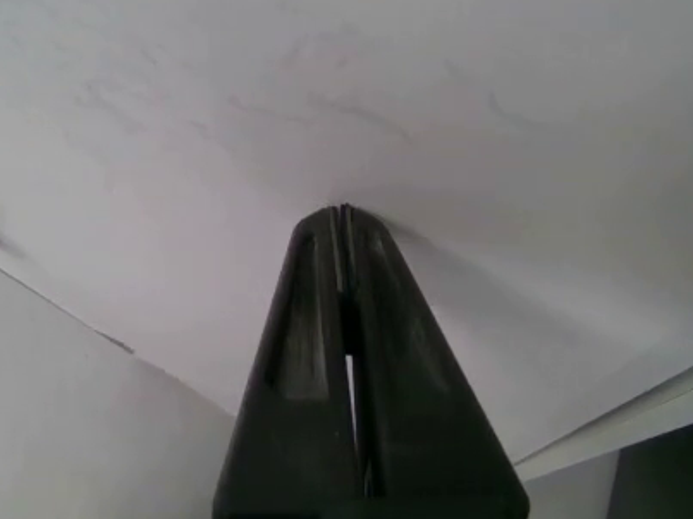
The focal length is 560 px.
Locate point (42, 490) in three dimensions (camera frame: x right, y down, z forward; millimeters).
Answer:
(-511, 387, 903)

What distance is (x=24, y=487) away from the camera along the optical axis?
2.982 ft

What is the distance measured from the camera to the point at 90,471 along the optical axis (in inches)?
35.56

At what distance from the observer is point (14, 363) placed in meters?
0.980

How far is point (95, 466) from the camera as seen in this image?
90.4 centimetres

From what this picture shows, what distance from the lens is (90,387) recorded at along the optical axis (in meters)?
0.948

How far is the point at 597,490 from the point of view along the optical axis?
81.5cm

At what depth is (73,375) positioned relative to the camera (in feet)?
3.145

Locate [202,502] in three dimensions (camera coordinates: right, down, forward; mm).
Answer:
(-228, 378, 865)

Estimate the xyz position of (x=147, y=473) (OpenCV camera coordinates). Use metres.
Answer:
(-0.326, 0.346, 0.891)

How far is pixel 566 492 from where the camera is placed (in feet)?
2.695

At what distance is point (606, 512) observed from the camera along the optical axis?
80.1 centimetres
